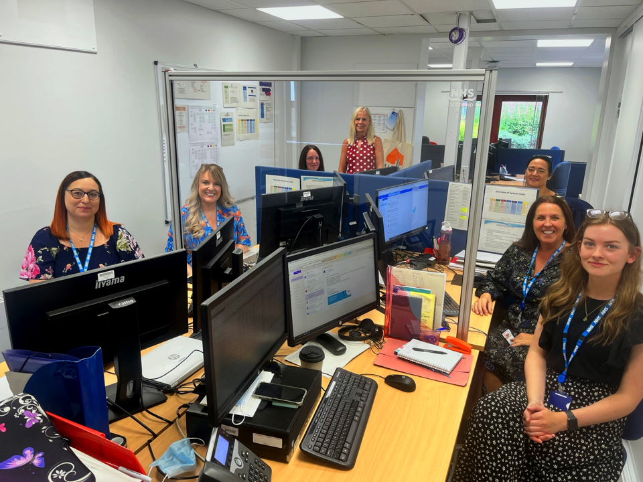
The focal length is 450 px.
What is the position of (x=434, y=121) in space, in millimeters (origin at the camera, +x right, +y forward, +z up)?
(2663, 10703, 2821)

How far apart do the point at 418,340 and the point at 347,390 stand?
50 cm

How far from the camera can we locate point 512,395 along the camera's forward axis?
1.76 m

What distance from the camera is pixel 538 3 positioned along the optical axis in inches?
153

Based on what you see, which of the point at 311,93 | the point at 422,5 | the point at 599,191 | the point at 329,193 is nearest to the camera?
the point at 329,193

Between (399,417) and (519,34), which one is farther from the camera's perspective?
(519,34)

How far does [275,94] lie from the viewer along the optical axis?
5.01m

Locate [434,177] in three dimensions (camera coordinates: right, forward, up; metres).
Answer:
(0.78, 3.14, 0.44)

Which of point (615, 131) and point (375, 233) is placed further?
point (615, 131)

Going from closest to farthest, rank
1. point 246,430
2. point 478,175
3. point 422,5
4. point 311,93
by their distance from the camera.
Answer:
point 246,430 → point 478,175 → point 422,5 → point 311,93

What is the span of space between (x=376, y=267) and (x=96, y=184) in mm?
1592

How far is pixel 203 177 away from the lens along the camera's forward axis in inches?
118

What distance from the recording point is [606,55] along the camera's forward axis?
5.06 m

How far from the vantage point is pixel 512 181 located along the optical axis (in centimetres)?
651

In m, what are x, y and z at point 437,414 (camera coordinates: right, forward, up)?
(0.37, 1.46, -0.56)

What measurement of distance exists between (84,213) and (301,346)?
145cm

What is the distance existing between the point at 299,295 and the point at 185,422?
559 millimetres

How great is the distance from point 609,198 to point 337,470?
4.36m

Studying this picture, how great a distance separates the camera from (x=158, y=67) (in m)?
3.76

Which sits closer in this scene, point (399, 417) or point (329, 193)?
point (399, 417)

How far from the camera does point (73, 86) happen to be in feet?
10.1

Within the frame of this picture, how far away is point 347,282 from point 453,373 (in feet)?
1.72

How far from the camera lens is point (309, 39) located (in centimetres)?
609
